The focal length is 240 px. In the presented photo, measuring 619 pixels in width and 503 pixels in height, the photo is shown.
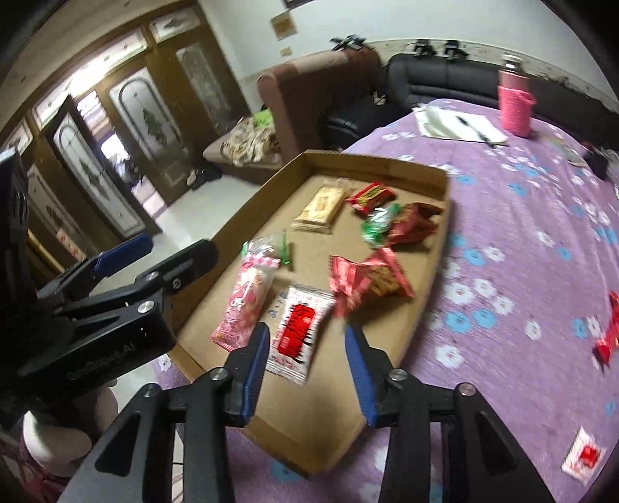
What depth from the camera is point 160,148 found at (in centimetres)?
221.5

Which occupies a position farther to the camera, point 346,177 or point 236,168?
point 236,168

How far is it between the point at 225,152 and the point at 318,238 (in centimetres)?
205.5

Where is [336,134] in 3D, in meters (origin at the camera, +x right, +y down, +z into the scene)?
(0.170, -0.754, 1.194)

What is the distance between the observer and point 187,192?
2612 millimetres

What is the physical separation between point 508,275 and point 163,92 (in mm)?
3276

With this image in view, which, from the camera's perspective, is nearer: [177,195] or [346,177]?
[346,177]

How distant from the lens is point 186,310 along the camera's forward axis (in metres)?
0.23

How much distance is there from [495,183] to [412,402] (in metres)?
0.33

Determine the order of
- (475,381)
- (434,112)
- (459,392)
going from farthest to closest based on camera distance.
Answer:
(434,112) > (475,381) > (459,392)

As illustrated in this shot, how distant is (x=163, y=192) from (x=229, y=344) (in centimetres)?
304.1

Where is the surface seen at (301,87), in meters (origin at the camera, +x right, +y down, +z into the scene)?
(-0.022, -0.970, 1.017)

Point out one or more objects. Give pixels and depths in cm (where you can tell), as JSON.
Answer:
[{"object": "small white-and-red packet", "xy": [584, 457]}, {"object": "red candy", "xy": [609, 333]}, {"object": "pink packet", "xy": [244, 302], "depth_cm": 19.5}, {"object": "pink bottle", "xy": [515, 105]}, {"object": "beige biscuit pack", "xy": [319, 209], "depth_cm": 26.0}, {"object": "shallow cardboard tray", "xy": [255, 201], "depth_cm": 27.5}]

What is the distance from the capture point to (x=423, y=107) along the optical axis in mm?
431

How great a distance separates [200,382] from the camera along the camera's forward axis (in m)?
0.07

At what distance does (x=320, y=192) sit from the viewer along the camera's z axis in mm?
283

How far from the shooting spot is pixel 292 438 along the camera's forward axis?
140 mm

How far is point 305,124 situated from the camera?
1179 mm
